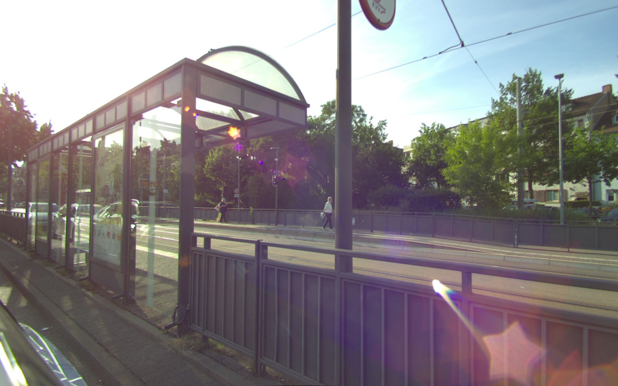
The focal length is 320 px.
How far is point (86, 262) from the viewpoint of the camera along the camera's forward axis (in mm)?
6643

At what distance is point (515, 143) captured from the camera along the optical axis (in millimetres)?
24149

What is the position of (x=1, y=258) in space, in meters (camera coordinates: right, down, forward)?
(-7.15, 1.53, 7.59)

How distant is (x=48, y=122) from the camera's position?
14661 mm

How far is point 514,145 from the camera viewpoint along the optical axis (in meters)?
22.7

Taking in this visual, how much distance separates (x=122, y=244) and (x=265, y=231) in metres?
7.10

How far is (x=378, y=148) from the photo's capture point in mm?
34752

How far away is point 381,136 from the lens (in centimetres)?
4292

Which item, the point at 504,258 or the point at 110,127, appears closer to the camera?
the point at 110,127

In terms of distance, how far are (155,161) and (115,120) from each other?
4.38 ft

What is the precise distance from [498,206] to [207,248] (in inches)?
768

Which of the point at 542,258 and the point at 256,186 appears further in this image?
the point at 256,186

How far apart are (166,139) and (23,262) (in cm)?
406

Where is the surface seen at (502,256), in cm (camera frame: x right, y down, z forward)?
(554, 176, 899)

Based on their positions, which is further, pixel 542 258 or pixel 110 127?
pixel 542 258

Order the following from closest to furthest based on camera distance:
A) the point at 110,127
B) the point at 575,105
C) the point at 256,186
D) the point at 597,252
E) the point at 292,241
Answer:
1. the point at 110,127
2. the point at 597,252
3. the point at 292,241
4. the point at 256,186
5. the point at 575,105

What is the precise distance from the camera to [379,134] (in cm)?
4228

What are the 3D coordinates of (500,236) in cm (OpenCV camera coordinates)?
(705, 155, 1152)

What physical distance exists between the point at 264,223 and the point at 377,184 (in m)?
13.8

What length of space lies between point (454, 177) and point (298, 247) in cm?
1710

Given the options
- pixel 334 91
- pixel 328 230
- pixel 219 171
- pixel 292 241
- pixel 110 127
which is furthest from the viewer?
pixel 219 171

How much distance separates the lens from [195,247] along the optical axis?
1149 centimetres

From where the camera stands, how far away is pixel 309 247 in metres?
11.8
